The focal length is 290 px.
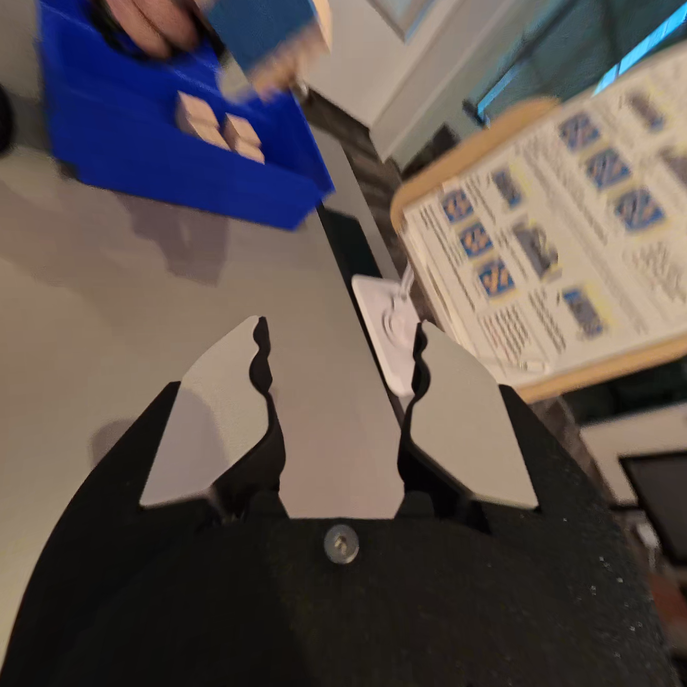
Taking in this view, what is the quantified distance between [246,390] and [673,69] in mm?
554

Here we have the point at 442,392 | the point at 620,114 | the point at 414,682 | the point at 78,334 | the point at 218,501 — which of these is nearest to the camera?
the point at 414,682

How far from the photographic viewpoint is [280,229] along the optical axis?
1.519 feet

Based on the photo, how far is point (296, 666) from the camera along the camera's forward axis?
37mm

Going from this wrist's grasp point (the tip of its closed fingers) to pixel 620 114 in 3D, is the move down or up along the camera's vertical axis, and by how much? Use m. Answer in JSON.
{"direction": "up", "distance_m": 0.247}

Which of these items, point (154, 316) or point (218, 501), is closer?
point (218, 501)

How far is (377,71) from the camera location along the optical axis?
2.680m

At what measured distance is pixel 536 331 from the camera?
336mm

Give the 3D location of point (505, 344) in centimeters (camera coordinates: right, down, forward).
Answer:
(19.6, 0.1, 34.9)

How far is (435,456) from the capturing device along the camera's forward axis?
0.221 ft

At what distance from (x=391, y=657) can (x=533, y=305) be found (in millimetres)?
381

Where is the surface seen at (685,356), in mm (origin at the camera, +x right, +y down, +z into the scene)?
(4098, 161, 3455)

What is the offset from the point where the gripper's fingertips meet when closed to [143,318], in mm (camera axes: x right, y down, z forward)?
(-196, -14, 141)

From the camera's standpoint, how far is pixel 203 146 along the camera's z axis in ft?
0.976

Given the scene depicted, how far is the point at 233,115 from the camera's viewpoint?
463 millimetres

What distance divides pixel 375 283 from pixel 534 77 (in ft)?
15.370

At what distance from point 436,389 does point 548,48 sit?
4947 millimetres

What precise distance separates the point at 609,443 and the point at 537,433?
418.0cm

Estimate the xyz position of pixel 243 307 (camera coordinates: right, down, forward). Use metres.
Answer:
(-0.125, -0.045, 0.360)

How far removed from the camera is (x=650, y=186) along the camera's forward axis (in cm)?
30.5

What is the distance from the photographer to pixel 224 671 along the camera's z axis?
36mm

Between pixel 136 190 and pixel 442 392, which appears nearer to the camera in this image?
pixel 442 392

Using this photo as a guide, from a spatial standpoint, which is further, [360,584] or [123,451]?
[123,451]

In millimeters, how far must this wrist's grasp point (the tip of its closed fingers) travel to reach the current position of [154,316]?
242

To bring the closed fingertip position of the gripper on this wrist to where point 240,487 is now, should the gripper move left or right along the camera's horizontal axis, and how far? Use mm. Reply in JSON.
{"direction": "left", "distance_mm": 23}

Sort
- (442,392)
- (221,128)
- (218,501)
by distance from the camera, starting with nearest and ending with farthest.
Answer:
(218,501) → (442,392) → (221,128)

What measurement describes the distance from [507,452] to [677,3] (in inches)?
237.12
